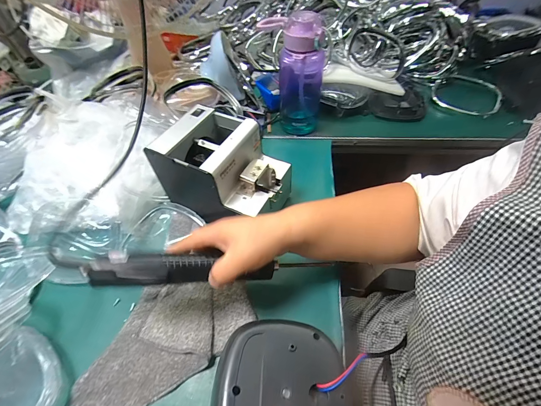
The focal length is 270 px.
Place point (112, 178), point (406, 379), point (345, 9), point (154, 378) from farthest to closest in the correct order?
1. point (345, 9)
2. point (112, 178)
3. point (154, 378)
4. point (406, 379)

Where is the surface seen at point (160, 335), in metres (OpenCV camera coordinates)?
(-0.145, 0.175, 0.357)

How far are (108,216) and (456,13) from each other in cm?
94.2

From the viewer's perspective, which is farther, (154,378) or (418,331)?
(154,378)

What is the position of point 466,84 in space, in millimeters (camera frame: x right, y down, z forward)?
(499, -302, 687)

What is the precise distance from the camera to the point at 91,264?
278 millimetres

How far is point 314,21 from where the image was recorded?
482 mm

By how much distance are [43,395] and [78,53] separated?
792 mm

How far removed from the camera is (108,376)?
1.065 feet

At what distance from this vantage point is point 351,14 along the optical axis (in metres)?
0.68

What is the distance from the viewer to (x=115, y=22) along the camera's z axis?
0.73m

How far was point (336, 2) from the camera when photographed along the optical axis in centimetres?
72.6

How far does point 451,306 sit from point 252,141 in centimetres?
31.7

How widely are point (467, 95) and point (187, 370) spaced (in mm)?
832

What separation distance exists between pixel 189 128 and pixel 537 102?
78.6 centimetres

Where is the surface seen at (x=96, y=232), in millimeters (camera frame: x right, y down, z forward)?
(-258, 44, 401)

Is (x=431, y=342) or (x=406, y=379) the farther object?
(x=406, y=379)

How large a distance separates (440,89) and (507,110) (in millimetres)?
155

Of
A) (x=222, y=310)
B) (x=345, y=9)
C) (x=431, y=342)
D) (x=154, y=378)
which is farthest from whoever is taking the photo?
(x=345, y=9)

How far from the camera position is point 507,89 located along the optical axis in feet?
2.12

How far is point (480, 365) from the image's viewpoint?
0.710ft

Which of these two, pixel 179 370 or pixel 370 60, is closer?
pixel 179 370

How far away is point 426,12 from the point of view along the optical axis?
677 mm
